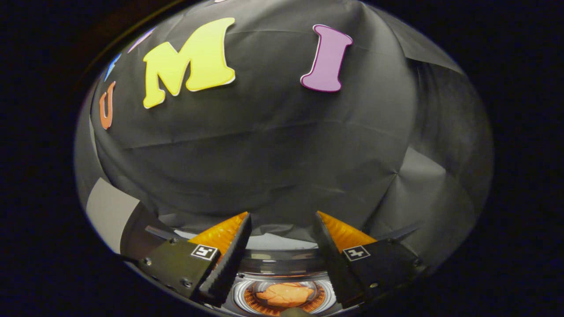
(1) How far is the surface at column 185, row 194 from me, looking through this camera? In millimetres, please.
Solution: Its depth is about 554 mm.
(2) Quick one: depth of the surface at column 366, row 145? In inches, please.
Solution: Around 18 in.
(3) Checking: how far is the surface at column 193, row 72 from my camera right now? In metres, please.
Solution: 0.25 m from the camera.
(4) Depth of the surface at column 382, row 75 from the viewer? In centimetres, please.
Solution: Approximately 30 cm.
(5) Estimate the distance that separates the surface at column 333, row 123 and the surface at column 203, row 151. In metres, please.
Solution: Approximately 0.47 m.
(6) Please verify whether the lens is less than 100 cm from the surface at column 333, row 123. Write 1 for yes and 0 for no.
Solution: 1
